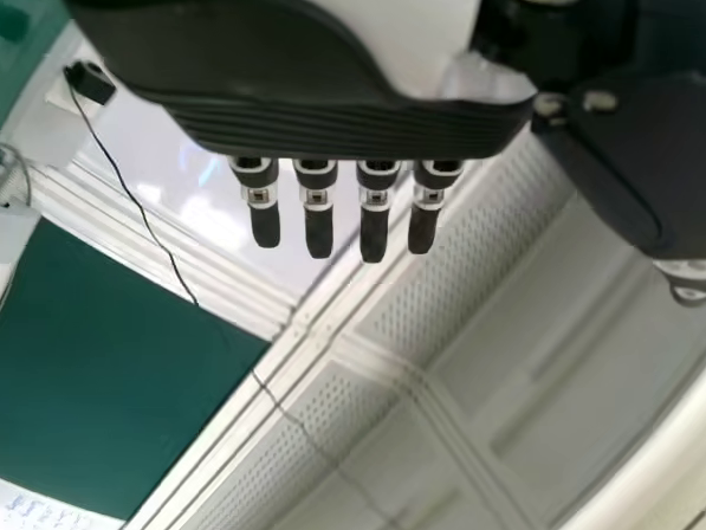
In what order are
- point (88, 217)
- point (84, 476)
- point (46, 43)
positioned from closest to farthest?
point (46, 43), point (88, 217), point (84, 476)

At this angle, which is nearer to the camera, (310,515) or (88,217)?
(88,217)

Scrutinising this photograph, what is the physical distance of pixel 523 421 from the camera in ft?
2.796

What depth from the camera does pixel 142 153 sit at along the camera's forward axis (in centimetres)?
59.4

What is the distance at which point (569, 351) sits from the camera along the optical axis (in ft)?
2.822

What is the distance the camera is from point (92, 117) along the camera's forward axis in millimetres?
523

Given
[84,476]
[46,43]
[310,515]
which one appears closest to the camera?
[46,43]

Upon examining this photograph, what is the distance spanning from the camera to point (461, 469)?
88.5 cm

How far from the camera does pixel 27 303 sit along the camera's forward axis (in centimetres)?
61.3

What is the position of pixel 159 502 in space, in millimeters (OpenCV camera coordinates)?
(-443, 543, 926)

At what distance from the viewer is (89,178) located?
580 millimetres

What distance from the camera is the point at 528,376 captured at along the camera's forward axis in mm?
892

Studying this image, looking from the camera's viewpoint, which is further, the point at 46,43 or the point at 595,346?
the point at 595,346

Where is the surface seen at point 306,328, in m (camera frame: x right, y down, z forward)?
(-0.084, 0.116, 0.841)

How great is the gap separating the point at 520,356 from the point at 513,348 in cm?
2.6

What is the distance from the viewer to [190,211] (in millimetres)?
663

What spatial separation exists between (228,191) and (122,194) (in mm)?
158

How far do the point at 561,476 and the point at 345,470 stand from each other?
0.520 meters

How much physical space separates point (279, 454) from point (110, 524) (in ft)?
1.495

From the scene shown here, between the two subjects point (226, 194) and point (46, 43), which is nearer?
point (46, 43)

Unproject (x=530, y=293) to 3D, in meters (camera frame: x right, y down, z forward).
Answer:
(0.392, 0.065, 0.982)

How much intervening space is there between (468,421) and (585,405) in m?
0.249

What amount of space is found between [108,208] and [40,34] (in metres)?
0.270
